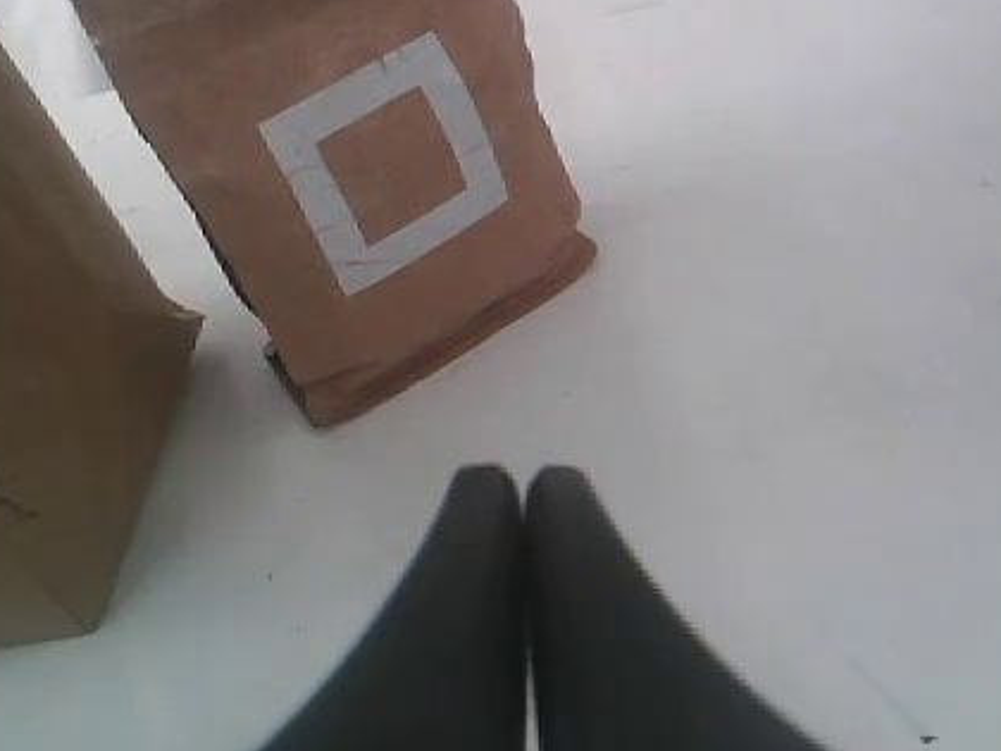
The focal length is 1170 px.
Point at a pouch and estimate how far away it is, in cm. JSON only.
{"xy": [346, 129], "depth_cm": 38.5}
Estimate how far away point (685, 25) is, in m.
0.614
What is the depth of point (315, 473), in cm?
40.8
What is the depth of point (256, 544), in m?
0.387
